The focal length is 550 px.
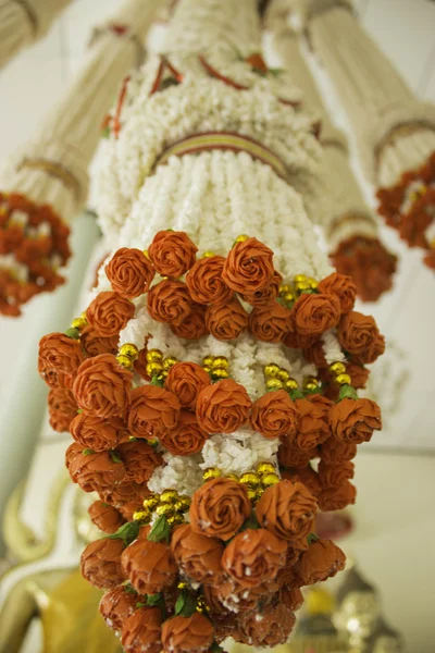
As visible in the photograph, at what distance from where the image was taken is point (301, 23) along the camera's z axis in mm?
1477

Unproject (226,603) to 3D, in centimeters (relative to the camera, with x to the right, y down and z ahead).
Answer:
(1, 18, 37)

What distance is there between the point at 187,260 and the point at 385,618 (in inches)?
80.1

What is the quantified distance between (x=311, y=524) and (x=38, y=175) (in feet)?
2.60

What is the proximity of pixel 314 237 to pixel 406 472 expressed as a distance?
2346 millimetres

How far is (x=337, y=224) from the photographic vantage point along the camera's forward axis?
1.33 meters

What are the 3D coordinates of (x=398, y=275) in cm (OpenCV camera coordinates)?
(68, -19, 207)

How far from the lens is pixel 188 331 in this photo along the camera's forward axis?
495mm

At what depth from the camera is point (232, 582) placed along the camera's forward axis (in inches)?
14.2

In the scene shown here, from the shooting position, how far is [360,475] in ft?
8.69

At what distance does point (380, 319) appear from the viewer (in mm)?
2227

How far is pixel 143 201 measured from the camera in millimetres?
612

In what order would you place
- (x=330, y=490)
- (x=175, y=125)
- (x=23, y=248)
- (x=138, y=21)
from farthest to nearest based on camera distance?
1. (x=138, y=21)
2. (x=23, y=248)
3. (x=175, y=125)
4. (x=330, y=490)

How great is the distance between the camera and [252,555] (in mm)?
349

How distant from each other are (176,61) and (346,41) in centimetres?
72

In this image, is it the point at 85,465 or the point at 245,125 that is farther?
the point at 245,125

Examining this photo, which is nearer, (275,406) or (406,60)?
(275,406)

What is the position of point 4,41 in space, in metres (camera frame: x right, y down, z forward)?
(-0.41, -0.54, 1.06)

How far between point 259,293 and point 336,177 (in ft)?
3.47

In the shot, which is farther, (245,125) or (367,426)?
(245,125)

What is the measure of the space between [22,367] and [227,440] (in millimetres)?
1061

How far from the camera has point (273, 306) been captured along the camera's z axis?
1.63ft

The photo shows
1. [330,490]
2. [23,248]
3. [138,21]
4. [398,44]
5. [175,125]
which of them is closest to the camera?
[330,490]
